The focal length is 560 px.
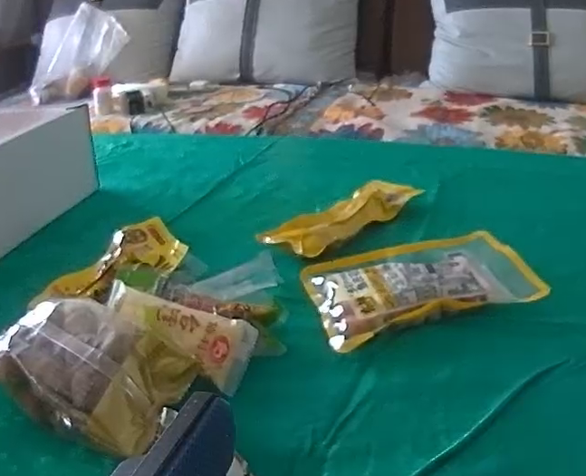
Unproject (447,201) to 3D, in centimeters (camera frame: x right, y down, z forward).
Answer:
(15.0, -3.6, 52.8)

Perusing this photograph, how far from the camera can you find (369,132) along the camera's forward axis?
1022 mm

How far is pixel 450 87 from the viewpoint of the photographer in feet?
4.33

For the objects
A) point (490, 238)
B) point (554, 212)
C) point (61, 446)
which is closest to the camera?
point (61, 446)

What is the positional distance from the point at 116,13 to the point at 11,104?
0.44 m

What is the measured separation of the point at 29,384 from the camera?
0.27 meters

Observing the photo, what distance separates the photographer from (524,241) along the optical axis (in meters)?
0.44

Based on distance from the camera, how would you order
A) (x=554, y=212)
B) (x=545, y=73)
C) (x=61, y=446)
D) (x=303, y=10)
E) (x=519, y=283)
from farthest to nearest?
(x=303, y=10) → (x=545, y=73) → (x=554, y=212) → (x=519, y=283) → (x=61, y=446)

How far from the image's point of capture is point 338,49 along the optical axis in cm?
143.5

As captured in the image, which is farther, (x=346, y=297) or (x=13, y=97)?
(x=13, y=97)

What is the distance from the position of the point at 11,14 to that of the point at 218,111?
1.25 m

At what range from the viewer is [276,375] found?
1.054ft

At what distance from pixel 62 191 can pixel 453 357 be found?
1.463ft

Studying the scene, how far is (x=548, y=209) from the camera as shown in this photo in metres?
0.50

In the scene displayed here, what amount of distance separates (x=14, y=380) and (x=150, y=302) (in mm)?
99

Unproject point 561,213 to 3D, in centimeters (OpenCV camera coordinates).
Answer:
(25.2, -2.4, 48.6)

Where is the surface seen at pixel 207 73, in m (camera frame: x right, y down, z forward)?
(-0.254, -0.451, 1.521)

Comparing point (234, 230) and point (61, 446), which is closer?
point (61, 446)

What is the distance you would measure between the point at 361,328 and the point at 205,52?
1352 millimetres

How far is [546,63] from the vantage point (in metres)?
1.22

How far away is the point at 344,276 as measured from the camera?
1.243 ft

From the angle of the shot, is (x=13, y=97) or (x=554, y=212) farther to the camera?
(x=13, y=97)

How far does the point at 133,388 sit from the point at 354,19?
137.5cm
